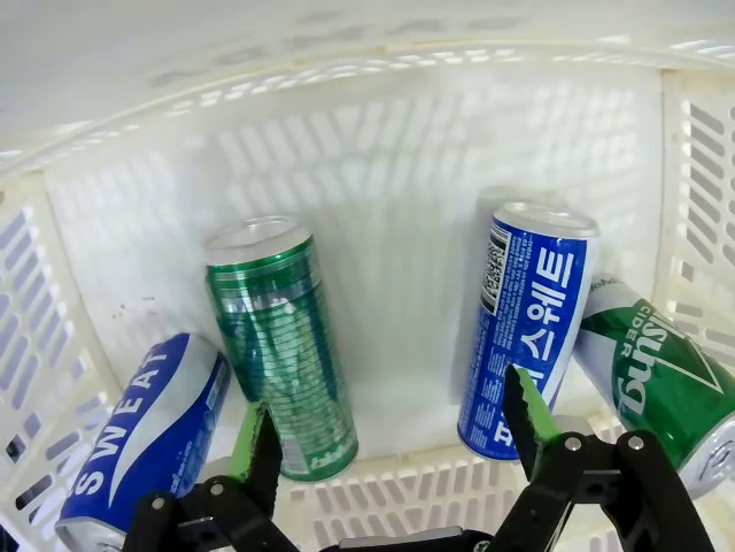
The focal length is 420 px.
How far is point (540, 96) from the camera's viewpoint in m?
0.179

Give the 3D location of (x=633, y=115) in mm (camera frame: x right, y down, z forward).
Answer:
(144, -91, 182)

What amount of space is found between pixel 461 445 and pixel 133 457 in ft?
0.678

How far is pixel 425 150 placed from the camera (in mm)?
190

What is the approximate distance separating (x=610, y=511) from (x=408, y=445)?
0.595ft

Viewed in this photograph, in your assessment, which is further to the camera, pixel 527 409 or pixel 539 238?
pixel 539 238

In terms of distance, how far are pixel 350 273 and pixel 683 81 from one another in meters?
0.213

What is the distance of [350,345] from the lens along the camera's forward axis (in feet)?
0.758

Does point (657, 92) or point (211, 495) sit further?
point (657, 92)

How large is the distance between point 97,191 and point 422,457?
259mm

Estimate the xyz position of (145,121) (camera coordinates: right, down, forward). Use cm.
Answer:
(-11.2, -8.0, 17.6)

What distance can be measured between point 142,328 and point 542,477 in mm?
223

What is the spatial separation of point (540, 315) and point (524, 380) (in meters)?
0.050

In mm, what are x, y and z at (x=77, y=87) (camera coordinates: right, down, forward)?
(-157, -104, 167)

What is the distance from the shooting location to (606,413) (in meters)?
0.259

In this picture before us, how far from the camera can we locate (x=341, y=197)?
0.198m

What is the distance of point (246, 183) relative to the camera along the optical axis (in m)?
0.193

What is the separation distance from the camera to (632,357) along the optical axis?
0.161 m

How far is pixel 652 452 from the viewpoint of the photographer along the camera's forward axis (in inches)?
3.31

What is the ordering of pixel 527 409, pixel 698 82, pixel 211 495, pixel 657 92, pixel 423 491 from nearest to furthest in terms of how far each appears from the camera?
pixel 211 495 → pixel 527 409 → pixel 698 82 → pixel 657 92 → pixel 423 491

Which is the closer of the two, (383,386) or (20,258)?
(20,258)

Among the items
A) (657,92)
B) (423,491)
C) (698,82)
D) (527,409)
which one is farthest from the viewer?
(423,491)

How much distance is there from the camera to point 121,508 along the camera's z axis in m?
0.114
